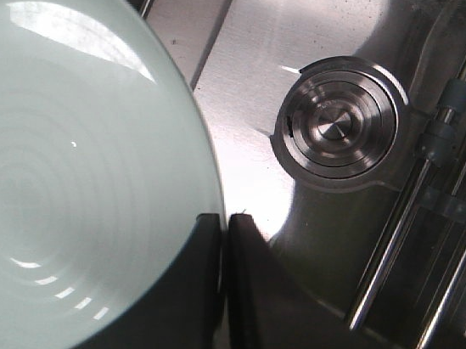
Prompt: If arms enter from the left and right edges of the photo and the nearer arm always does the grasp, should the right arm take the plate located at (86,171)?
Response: no

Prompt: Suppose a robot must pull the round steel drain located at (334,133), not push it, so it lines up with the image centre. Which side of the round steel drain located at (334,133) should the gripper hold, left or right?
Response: left

